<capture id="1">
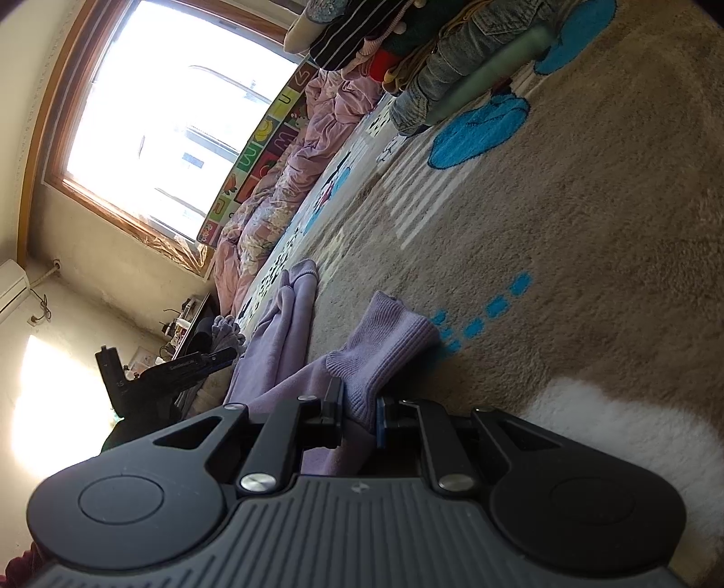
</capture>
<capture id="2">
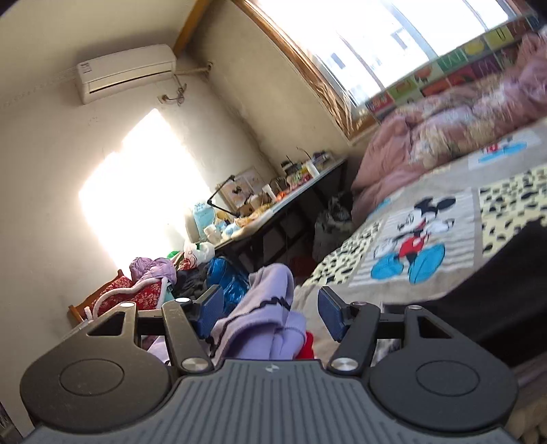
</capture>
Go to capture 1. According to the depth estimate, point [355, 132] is one hundred fourteen centimetres from the camera.
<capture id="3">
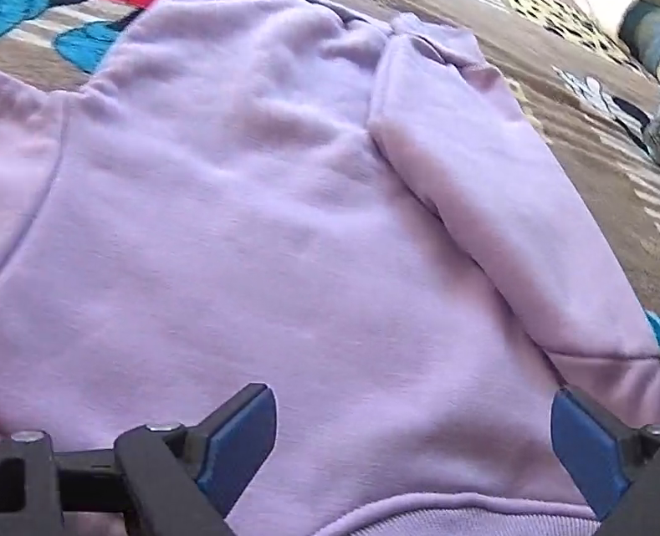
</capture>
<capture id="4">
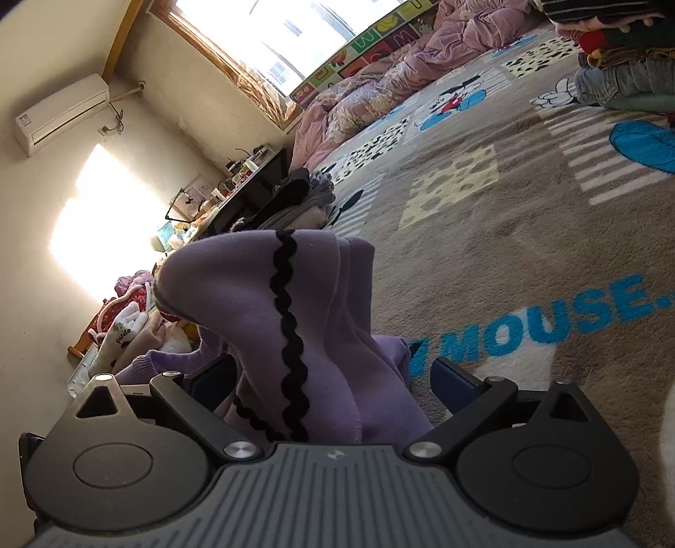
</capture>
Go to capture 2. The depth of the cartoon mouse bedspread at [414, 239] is fifty-five centimetres.
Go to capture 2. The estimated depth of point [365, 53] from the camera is one hundred nineteen centimetres.
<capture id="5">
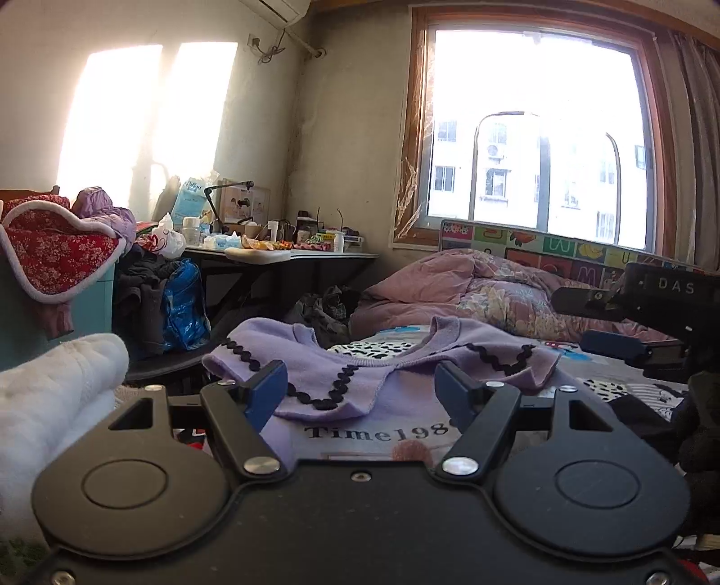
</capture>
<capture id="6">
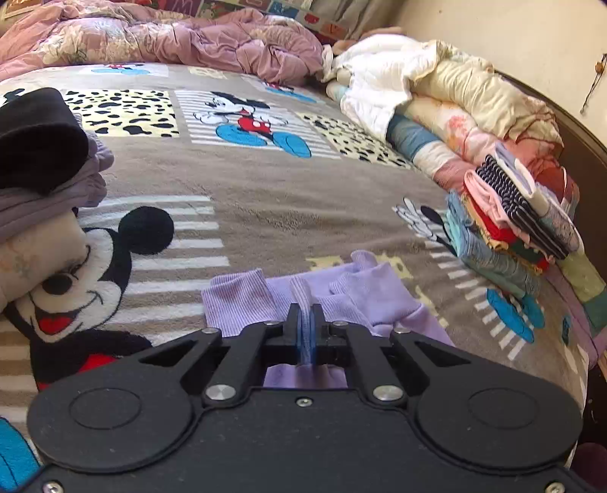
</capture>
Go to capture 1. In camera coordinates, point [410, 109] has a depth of thirty centimetres.
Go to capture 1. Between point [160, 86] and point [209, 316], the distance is one hundred fifty-six centimetres.
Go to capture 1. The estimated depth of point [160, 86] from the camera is one hundred forty-three centimetres.
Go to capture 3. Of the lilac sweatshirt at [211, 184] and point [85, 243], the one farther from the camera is the lilac sweatshirt at [211, 184].
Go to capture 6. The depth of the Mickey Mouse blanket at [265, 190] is thirty-six centimetres.
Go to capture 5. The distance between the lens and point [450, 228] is one hundred sixty-two centimetres.
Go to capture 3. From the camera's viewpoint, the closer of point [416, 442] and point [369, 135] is point [416, 442].
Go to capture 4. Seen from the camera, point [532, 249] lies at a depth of twenty-one centimetres.
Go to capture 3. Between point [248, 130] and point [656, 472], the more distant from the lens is point [248, 130].
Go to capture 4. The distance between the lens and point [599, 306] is thirteen centimetres.
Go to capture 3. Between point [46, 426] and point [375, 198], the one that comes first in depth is point [46, 426].
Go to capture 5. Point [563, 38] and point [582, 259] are one hundred thirty-eight centimetres apart.
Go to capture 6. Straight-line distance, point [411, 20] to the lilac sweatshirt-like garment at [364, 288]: one hundred ninety-two centimetres.
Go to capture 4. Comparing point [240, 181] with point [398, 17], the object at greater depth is point [240, 181].
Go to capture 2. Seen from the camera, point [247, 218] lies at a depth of one hundred sixteen centimetres.
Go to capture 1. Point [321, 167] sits one hundred thirty-four centimetres from the camera.
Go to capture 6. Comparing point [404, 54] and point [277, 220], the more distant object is point [404, 54].
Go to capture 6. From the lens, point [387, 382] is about six centimetres away.
